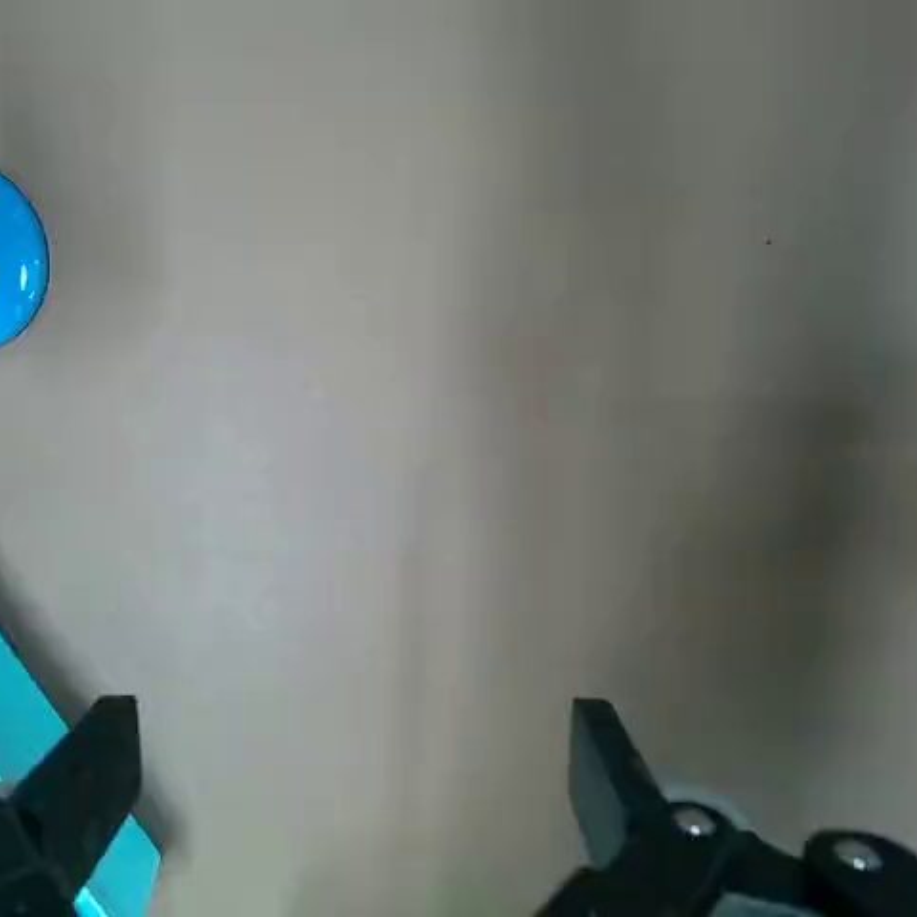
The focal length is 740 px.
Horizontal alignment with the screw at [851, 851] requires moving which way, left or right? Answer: right
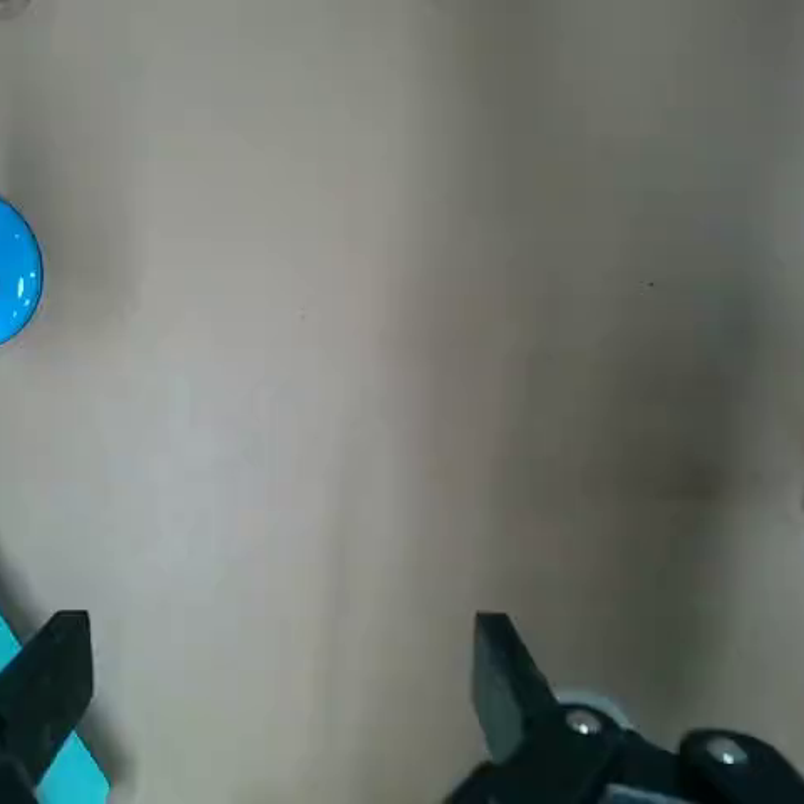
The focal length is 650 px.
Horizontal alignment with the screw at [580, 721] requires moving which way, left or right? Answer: right
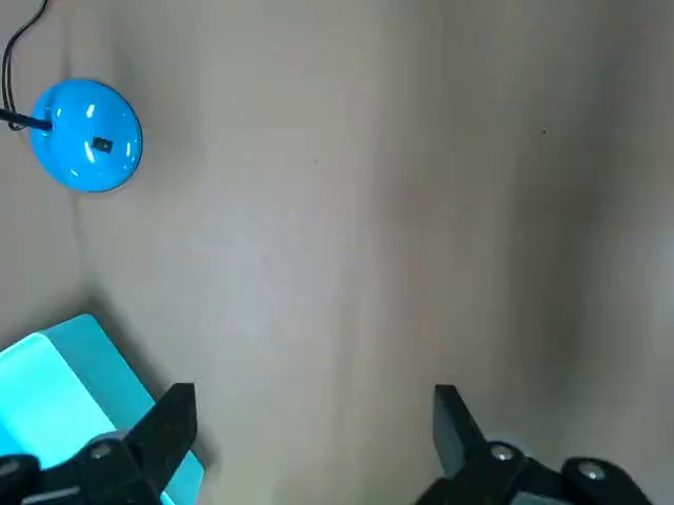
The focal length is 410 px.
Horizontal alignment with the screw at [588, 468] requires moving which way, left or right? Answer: right
